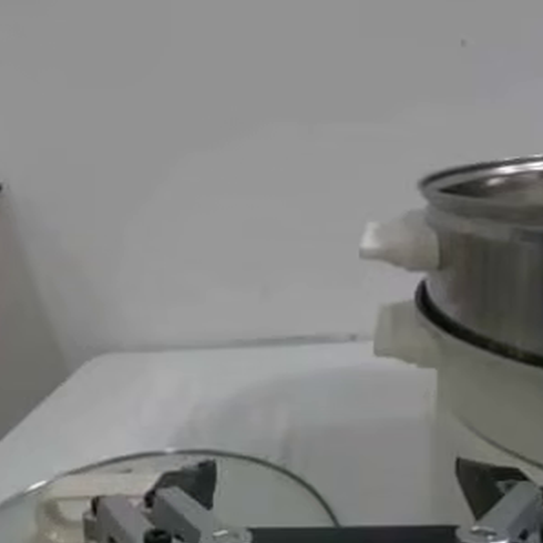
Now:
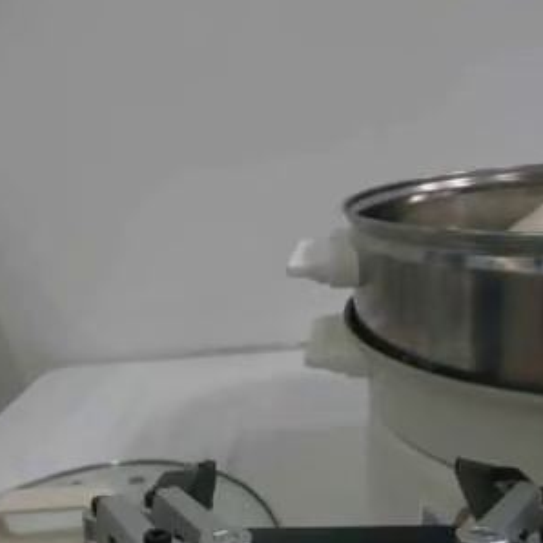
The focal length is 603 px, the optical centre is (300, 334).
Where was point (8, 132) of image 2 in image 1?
[59, 113]
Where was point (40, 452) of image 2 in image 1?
[89, 438]
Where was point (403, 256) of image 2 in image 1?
[492, 235]
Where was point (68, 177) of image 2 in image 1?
[118, 160]
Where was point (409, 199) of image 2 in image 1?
[486, 182]
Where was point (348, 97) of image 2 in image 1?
[409, 77]
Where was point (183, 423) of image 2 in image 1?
[232, 412]
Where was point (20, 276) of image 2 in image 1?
[69, 259]
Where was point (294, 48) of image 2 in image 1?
[353, 25]
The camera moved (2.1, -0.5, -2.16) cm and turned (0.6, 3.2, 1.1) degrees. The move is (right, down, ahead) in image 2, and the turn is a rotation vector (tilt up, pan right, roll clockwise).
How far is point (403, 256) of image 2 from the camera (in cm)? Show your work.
Same point in image 1: (492, 235)
Lens distortion: small
Corrected for the turn = (492, 235) rotated by (-0.6, -3.2, -1.1) degrees = (453, 240)
Parallax in x = 453 - 403 = 50 px
Pixels from centre = 453 - 300 = 153 px
Depth = (focal length * move right - pixels from centre * move ahead) / parallax = (603 * 2.1 - 153 * (-2.16)) / 50 = (1266.3 - (-330.48)) / 50 = 1596.78 / 50 = 31.9 cm
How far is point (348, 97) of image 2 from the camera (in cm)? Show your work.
Same point in image 1: (409, 77)
Lens distortion: small
Corrected for the turn = (409, 77) rotated by (-0.6, -3.2, -1.1) degrees = (369, 85)
Parallax in x = 369 - 348 = 21 px
Pixels from centre = 369 - 300 = 69 px
Depth = (focal length * move right - pixels from centre * move ahead) / parallax = (603 * 2.1 - 69 * (-2.16)) / 21 = (1266.3 - (-149.04)) / 21 = 1415.34 / 21 = 67.4 cm
